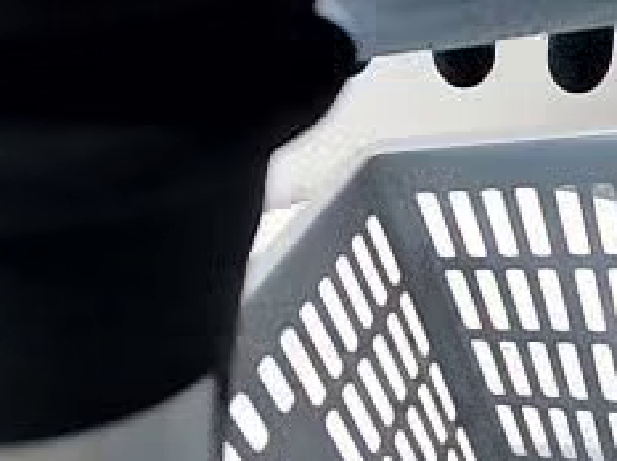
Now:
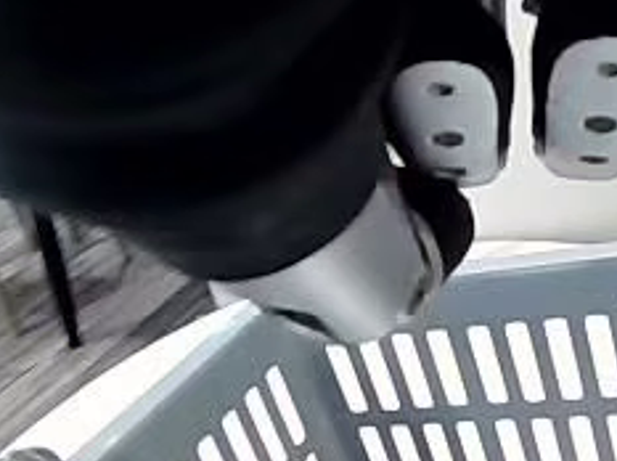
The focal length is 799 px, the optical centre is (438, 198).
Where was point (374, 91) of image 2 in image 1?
moved
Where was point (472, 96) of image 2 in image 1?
moved
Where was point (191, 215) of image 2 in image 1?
on the gripper
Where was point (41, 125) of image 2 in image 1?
on the gripper
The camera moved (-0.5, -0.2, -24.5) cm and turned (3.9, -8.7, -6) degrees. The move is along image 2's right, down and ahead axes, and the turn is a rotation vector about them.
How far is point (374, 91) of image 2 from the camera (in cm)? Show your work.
In image 1: it moved, so can't triangulate
Estimated depth ≈ 7.4 cm
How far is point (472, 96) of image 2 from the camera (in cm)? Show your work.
In image 1: it moved, so can't triangulate
Estimated depth ≈ 8.9 cm
